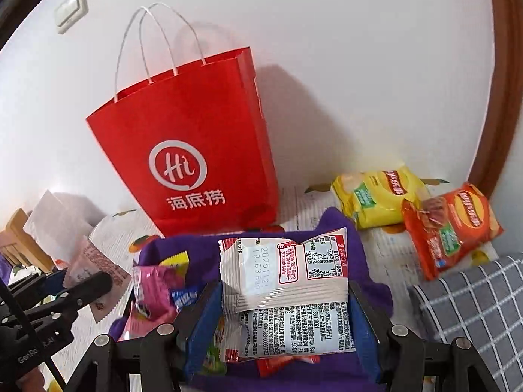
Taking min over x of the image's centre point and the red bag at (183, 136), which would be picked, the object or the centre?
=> the object
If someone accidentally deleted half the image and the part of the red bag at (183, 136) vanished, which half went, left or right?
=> left
